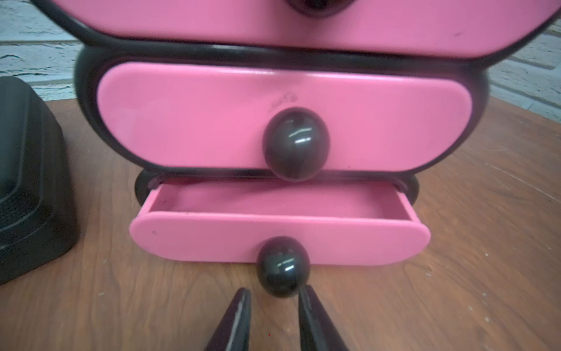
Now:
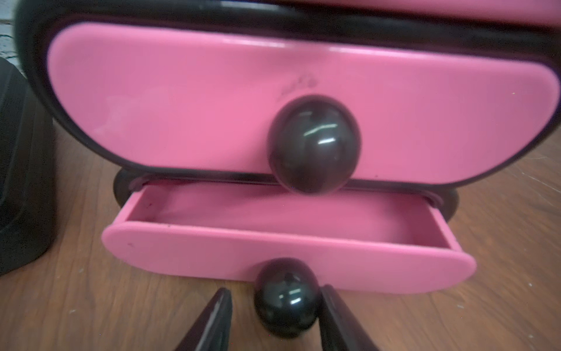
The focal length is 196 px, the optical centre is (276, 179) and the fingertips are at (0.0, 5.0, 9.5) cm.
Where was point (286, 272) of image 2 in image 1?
[281, 246]
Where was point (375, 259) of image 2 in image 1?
[352, 234]
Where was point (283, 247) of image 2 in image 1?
[279, 226]
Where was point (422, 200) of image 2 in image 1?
[391, 187]
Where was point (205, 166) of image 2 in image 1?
[213, 164]
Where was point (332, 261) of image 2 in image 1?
[318, 238]
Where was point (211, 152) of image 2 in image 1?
[218, 152]
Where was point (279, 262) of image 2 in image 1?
[276, 239]
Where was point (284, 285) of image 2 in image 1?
[281, 256]
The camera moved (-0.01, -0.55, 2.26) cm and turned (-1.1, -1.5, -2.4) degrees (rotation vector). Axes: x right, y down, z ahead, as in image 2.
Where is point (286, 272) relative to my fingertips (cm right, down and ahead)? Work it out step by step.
Same point in image 1: (281, 246)
Lens distortion: small
Without the rotation = (281, 246) rotated by (1.1, 1.5, 2.4) degrees = (283, 242)
Parallax in y = 242 − 272 = -30 px
Pixels from centre = 242 − 179 = 63 px
Depth = (focal length × move down − pixels from centre × move ahead) ÷ parallax = (196 × (-0.55) − 63 × 2.26) ÷ (-30) = (-107.8 − 142.38) ÷ (-30) = -250.18 ÷ (-30) = 8.3 cm
Right of the camera ≈ 0.4 cm
Down from the camera ≈ 3.7 cm
From the fingertips = (right, down, depth) − fingertips = (0.4, 3.7, 8.3) − (0.0, 5.0, 9.5) = (0.4, -1.3, -1.2) cm
Between the fingers? maybe
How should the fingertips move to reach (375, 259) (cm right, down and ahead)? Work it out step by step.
Same point in image 1: (352, 234)
Lens distortion: small
Without the rotation = (352, 234) rotated by (1.1, 1.5, 2.4) degrees = (355, 234)
Parallax in y = 234 − 259 = -25 px
Pixels from centre = 234 − 179 = 55 px
Depth = (focal length × move down − pixels from centre × move ahead) ÷ parallax = (196 × (-0.55) − 55 × 2.26) ÷ (-25) = (-107.8 − 124.3) ÷ (-25) = -232.1 ÷ (-25) = 9.3 cm
Right of the camera ≈ 4.7 cm
Down from the camera ≈ 3.6 cm
From the fingertips = (right, down, depth) − fingertips = (4.7, 3.6, 9.3) − (0.0, 5.0, 9.5) = (4.7, -1.4, -0.2) cm
Between the fingers? maybe
